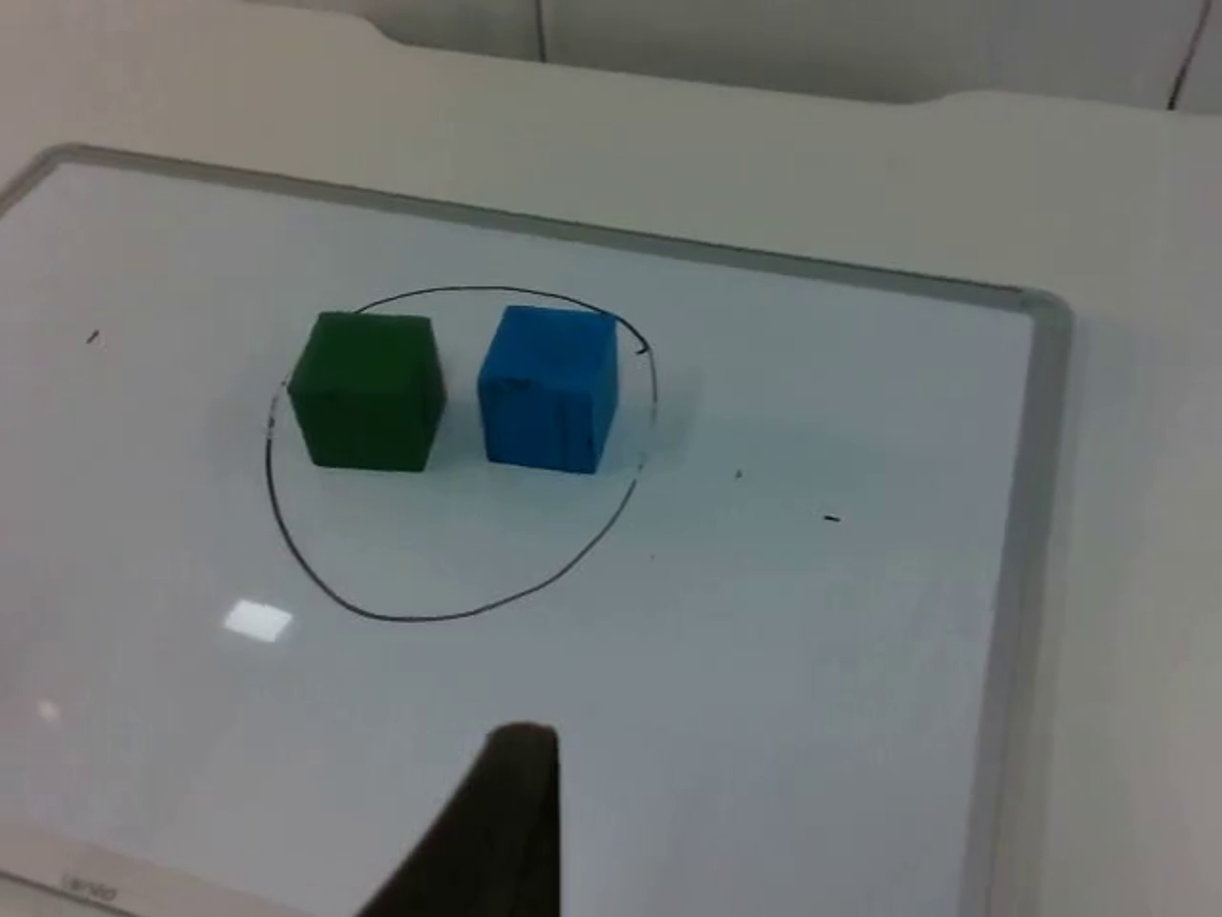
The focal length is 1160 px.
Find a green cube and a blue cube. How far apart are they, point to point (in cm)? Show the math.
Green cube: at (367, 390), depth ~ 47.8 cm
Blue cube: at (548, 377), depth ~ 47.7 cm
Difference across the image ~ 7.5 cm
Depth difference = 47.8 - 47.7 = 0.1 cm
Straight-line distance = sqrt(difference across the image**2 + depth difference**2) = sqrt(7.5**2 + 0.1**2) = 7.5 cm
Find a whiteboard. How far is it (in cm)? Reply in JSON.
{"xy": [770, 667], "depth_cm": 44.0}
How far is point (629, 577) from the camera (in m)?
0.47
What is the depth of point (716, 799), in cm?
40.6
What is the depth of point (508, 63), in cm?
75.3
